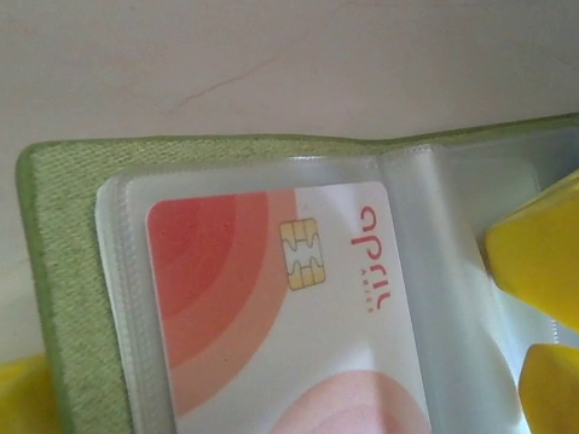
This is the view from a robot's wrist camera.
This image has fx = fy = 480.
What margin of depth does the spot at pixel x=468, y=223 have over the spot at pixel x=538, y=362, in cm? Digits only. 3.6
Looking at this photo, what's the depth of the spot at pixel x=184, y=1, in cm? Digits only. 10.7
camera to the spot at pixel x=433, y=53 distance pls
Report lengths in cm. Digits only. 12.7
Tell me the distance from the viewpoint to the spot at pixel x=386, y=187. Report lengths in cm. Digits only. 11.2
